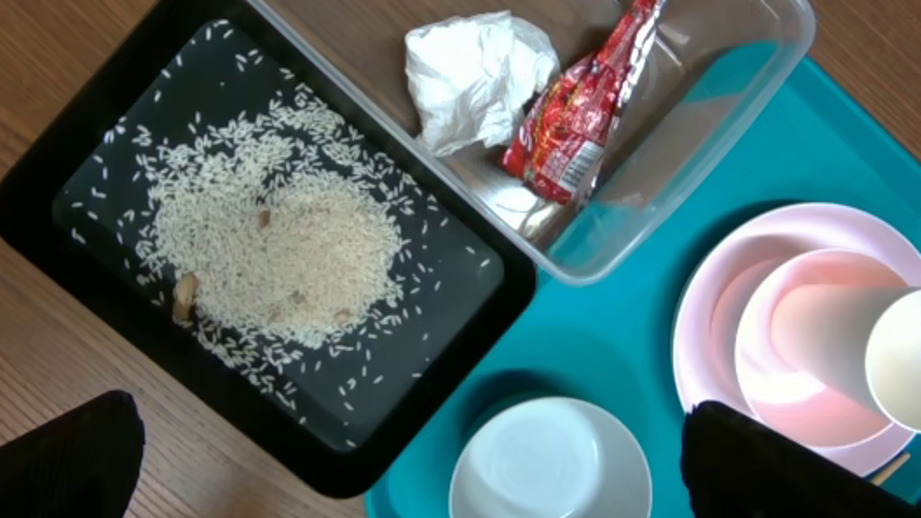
Q: closest to cam between the white tissue and the black tray?
A: white tissue
Q: Estimate, in the real 3D scene, the distance from the white tissue near 480,58 to the red wrapper near 555,152. Use inches.
A: 2.7
Q: Tell me the width of the white tissue in the real world. Use inches.
A: 3.3
